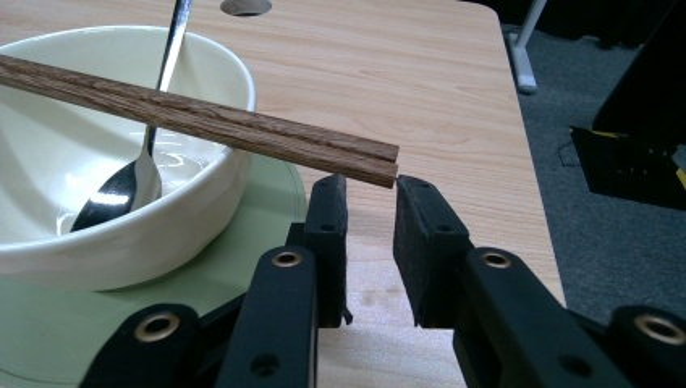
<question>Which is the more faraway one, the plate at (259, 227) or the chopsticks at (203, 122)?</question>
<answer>The plate.</answer>
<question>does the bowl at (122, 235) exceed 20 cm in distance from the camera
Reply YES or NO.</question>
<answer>NO.</answer>
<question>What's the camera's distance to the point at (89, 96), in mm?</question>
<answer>118 mm.</answer>
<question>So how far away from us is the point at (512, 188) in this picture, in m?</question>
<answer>0.205 m.</answer>
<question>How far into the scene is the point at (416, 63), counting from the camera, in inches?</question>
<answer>11.4 in.</answer>
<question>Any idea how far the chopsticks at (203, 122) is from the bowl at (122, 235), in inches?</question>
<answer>1.5 in.</answer>
